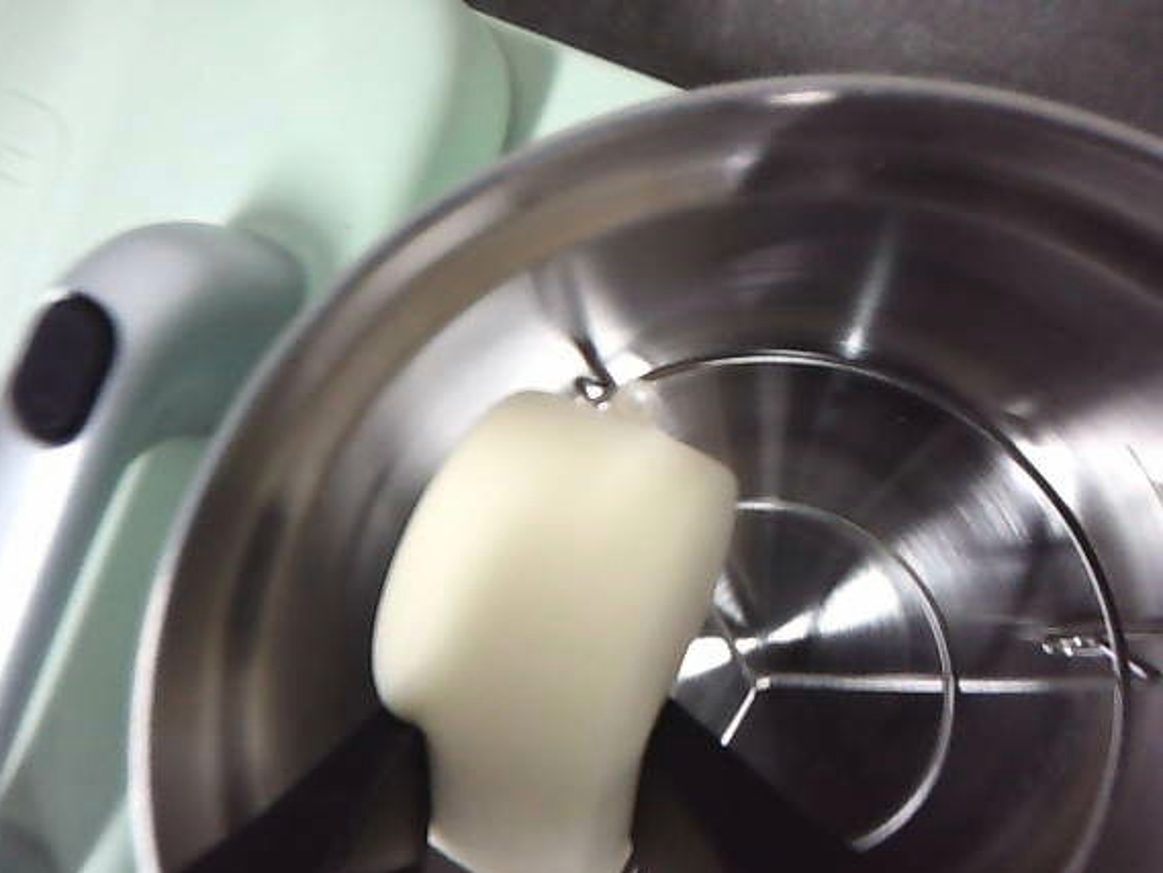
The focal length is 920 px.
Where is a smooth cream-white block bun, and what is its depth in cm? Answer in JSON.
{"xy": [561, 553], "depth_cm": 10.4}
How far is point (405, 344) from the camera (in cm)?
13.0
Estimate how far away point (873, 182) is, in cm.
12.3
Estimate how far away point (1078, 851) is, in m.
0.143
